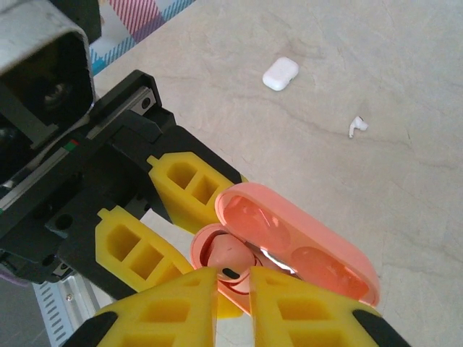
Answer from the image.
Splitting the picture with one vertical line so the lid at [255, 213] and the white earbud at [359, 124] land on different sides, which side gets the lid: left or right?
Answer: Left.
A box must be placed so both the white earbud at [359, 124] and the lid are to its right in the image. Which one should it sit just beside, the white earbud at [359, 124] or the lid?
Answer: The lid.
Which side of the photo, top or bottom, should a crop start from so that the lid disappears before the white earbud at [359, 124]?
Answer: Bottom.
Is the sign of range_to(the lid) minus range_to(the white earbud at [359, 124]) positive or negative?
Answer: Negative.
